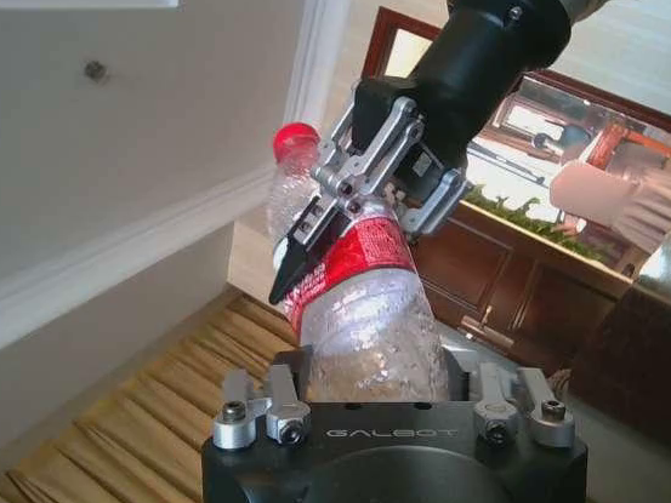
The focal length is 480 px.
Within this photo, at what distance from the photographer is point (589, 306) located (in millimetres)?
2225

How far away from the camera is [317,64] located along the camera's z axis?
255.8cm

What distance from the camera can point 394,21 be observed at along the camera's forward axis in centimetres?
220.2

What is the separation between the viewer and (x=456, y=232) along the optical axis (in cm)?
246.4

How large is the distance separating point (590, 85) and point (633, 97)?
0.565 feet

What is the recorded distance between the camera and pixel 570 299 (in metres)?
2.259

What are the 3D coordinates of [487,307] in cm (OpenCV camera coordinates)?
(79.0, 29.0, 246.3)

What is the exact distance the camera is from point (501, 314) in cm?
244.1

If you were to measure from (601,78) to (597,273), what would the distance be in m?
0.863

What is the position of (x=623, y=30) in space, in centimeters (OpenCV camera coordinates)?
(110.5, -85.0, 178.3)

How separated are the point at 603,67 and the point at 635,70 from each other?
0.115 meters

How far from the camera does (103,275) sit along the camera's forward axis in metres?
2.116

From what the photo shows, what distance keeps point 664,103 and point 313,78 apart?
165.1 centimetres

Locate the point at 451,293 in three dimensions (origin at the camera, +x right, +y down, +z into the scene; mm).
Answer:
(628, 228, 2560)

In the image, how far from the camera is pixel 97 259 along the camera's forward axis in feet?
6.988

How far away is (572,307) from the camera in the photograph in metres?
2.270
